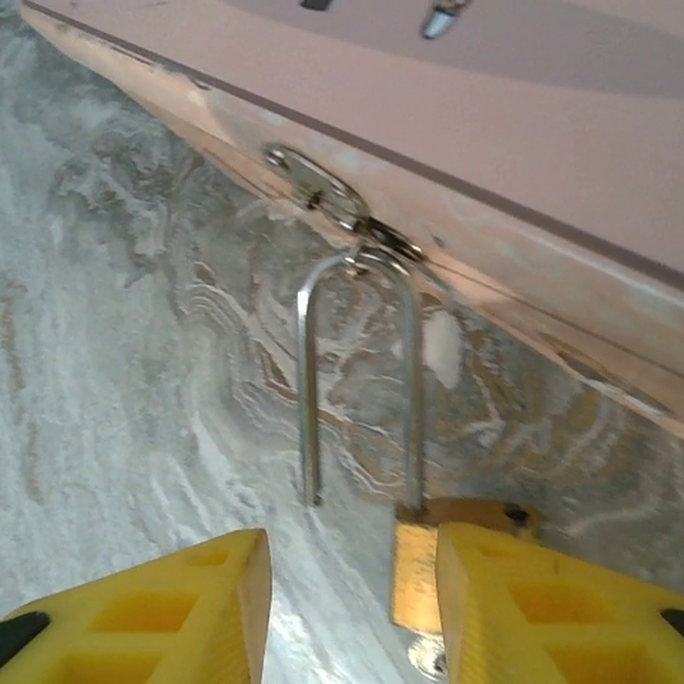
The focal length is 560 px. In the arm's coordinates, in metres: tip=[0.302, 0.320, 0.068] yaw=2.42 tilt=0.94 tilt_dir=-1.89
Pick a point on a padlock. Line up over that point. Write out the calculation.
Padlock: pixel (416, 577)
Going straight down, the gripper lands at: (410, 556)
Error right in the picture ≈ 0.000 m
Error up in the picture ≈ -0.004 m
Picture right, in the arm's axes = (cos(yaw), sin(yaw)) = (cos(2.42), sin(2.42)) = (-0.751, 0.661)
Picture up, in the arm's axes = (-sin(yaw), cos(yaw)) = (-0.661, -0.751)
Move = error right * picture right + error up * picture up = 0.000 * (-0.751, 0.661) + (-0.004) * (-0.661, -0.751) = (0.003, 0.003) m
Goal = tip + move = (0.302, 0.320) + (0.003, 0.003) = (0.305, 0.323) m
Distance to move = sqrt(0.003^2 + 0.003^2) = 0.004 m
Lined up to begin with (within 0.02 m)? 0.004 < 0.02, so yes
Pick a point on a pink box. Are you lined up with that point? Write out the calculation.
Pink box: pixel (574, 214)
Going straight down, the gripper lands at: (410, 556)
Error right in the picture ≈ 0.044 m
Error up in the picture ≈ 0.030 m
Picture right, in the arm's axes = (cos(yaw), sin(yaw)) = (cos(2.42), sin(2.42)) = (-0.751, 0.661)
Picture up, in the arm's axes = (-sin(yaw), cos(yaw)) = (-0.661, -0.751)
Move = error right * picture right + error up * picture up = 0.044 * (-0.751, 0.661) + 0.030 * (-0.661, -0.751) = (-0.053, 0.007) m
Goal = tip + move = (0.302, 0.320) + (-0.053, 0.007) = (0.249, 0.327) m
Distance to move = sqrt((-0.053)^2 + 0.007^2) = 0.053 m
Lined up (within 0.02 m)? 0.053 >= 0.02, so no
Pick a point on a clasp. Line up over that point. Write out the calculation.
Clasp: pixel (319, 177)
Going straight down, the gripper lands at: (410, 556)
Error right in the picture ≈ 0.012 m, after correcting for the viewing angle (in raw pixels, the point is left of the landing spot)
Error up in the picture ≈ 0.052 m
Picture right, in the arm's axes = (cos(yaw), sin(yaw)) = (cos(2.42), sin(2.42)) = (-0.751, 0.661)
Picture up, in the arm's axes = (-sin(yaw), cos(yaw)) = (-0.661, -0.751)
Move = error right * picture right + error up * picture up = 0.012 * (-0.751, 0.661) + 0.052 * (-0.661, -0.751) = (-0.043, -0.031) m
Goal = tip + move = (0.302, 0.320) + (-0.043, -0.031) = (0.259, 0.289) m
Distance to move = sqrt((-0.043)^2 + (-0.031)^2) = 0.053 m
Lined up to begin with (within 0.02 m)? 0.053 >= 0.02, so no
